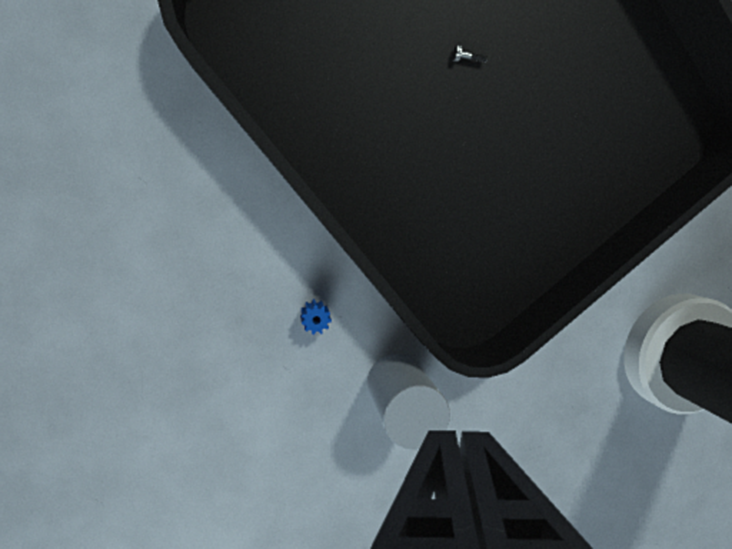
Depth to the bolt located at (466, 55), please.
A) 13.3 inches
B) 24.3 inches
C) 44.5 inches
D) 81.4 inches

A)

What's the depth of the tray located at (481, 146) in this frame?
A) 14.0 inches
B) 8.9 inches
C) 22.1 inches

A)

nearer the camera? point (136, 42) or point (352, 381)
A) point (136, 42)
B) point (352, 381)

A)

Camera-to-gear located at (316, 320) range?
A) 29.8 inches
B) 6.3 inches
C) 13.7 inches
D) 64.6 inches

C)

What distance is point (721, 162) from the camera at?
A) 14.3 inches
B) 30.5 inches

A)

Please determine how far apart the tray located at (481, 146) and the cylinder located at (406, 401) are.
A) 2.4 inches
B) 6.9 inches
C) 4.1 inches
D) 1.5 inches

B)

